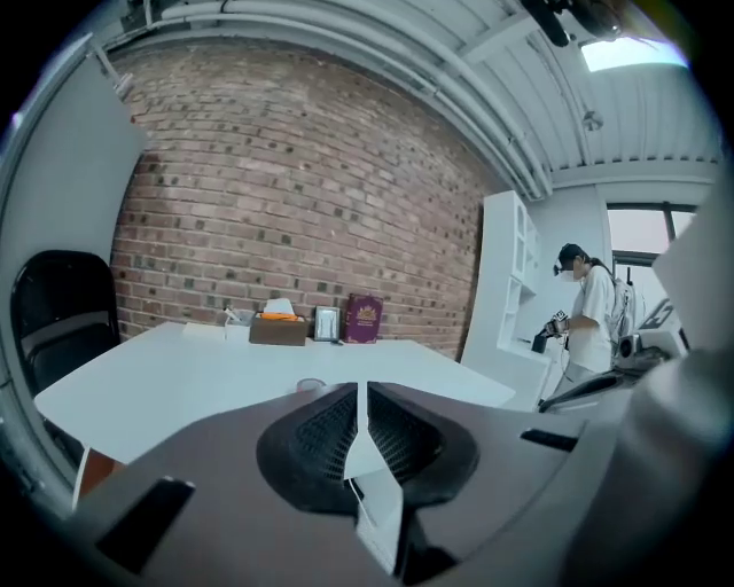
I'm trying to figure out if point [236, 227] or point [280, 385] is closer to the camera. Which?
point [280, 385]
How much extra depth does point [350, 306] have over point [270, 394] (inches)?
16.7
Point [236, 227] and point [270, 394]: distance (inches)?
24.3
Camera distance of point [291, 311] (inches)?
26.1
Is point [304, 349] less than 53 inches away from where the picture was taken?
Yes.
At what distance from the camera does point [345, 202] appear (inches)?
29.6
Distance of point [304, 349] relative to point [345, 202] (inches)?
26.0
